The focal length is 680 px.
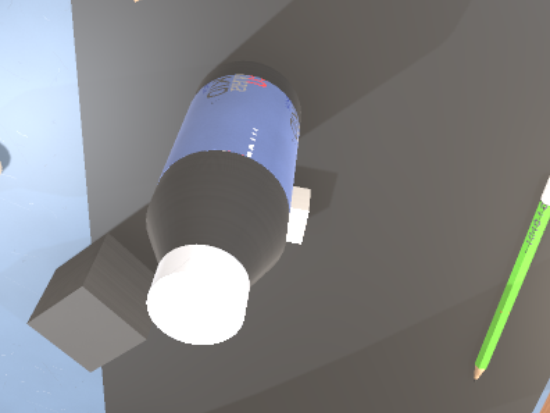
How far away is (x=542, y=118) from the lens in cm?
30.3

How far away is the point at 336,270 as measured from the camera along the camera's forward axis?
0.362 meters

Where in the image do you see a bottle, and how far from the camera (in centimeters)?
(222,202), 21.8 centimeters

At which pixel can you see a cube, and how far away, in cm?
[96,305], 33.1 cm

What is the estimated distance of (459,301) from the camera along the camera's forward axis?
36.7 centimetres

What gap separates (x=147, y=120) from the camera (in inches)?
12.62

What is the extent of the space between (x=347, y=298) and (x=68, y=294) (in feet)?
0.483

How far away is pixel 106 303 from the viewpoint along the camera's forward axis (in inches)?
13.05

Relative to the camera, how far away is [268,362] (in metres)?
0.406

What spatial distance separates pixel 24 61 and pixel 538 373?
323 millimetres

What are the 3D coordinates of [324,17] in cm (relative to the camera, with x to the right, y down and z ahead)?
(2.1, -7.9, 28.6)

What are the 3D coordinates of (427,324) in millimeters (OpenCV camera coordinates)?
(85, 66, 378)

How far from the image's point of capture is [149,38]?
298mm

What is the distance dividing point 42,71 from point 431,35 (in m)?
0.173

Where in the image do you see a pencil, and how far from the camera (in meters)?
(520, 270), 0.343 meters

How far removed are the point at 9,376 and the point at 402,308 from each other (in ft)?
0.839

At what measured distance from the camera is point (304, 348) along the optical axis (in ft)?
1.303
